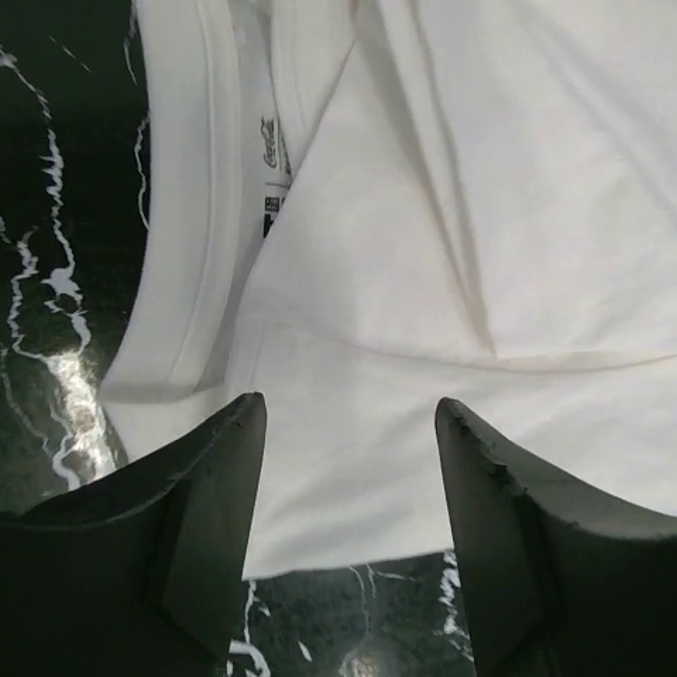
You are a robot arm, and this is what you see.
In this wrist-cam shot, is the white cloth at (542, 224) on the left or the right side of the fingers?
right

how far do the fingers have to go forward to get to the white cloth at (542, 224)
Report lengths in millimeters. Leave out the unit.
92

